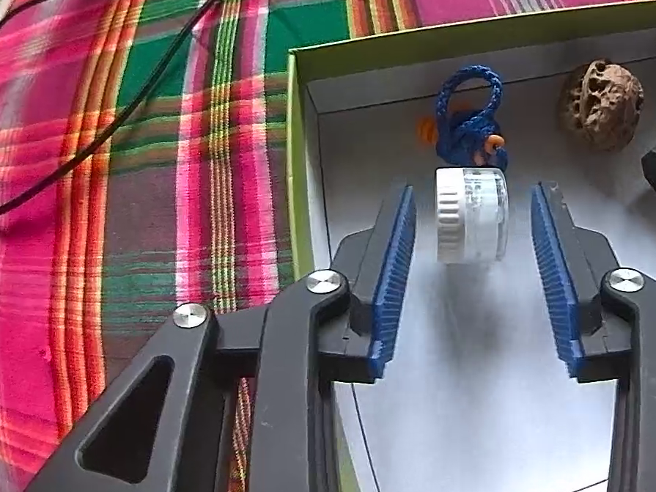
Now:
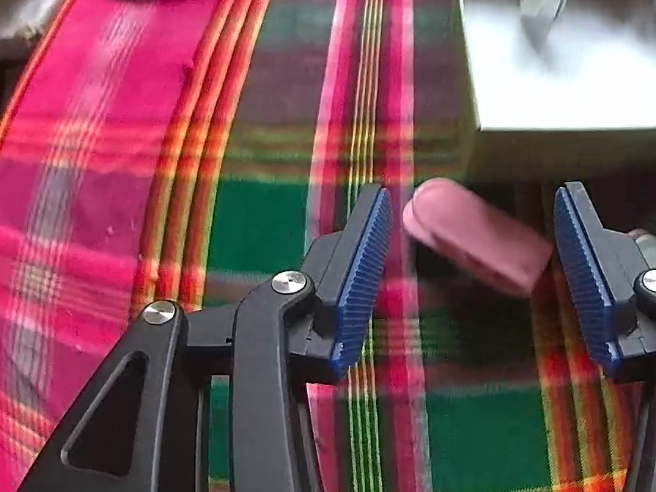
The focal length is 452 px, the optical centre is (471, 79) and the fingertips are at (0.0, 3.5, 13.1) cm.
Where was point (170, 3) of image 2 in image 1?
[15, 240]
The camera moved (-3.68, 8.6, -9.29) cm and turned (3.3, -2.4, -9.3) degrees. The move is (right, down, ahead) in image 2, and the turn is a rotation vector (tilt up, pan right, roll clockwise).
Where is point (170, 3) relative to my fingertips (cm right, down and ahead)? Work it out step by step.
Same point in image 1: (15, 240)
Lens distortion: too large to triangulate
Depth ≈ 20.4 cm
Right of the camera ≈ -16.4 cm
Down from the camera ≈ -4.2 cm
Offset = (right, down, depth) − fingertips = (-16.4, -4.2, 20.4) − (0.0, 3.5, 13.1) = (-16.4, -7.7, 7.3) cm
Between the fingers? no
